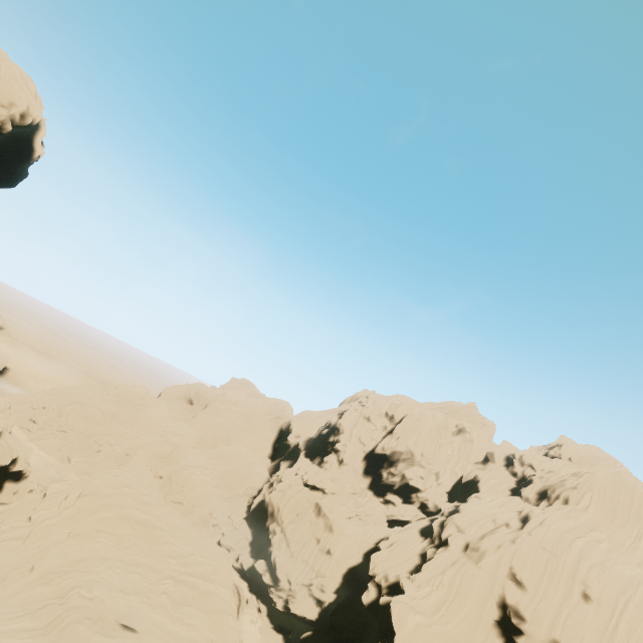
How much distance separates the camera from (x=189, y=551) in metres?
37.1

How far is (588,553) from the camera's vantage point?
33.9 meters

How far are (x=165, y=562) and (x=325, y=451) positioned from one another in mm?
32451

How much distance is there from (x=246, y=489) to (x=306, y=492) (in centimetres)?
1818

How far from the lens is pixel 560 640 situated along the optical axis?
29.3m

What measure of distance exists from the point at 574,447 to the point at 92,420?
95.2 m

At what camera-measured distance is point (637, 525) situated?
40000 millimetres

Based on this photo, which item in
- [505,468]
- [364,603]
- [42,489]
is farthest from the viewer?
[505,468]

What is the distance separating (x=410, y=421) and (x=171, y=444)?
48.6 m

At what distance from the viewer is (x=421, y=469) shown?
57750 millimetres

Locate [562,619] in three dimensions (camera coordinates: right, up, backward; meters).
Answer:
(22.52, -27.88, -30.09)

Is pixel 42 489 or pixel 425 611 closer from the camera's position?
pixel 425 611

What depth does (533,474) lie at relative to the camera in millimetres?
52188

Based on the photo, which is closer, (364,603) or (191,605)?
(191,605)

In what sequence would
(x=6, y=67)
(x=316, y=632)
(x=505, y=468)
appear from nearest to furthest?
(x=6, y=67) → (x=316, y=632) → (x=505, y=468)

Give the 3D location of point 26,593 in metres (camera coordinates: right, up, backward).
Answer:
(-24.59, -22.66, -26.81)

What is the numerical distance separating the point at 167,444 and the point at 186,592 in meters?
37.1

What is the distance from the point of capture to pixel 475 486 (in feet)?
190

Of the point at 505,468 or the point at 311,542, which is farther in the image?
the point at 505,468

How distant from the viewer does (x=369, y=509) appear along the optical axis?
59.2 metres

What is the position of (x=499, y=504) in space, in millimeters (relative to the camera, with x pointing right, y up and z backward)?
(25914, -26644, -46719)

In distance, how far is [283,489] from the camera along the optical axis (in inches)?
2186

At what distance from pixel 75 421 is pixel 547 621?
76740mm
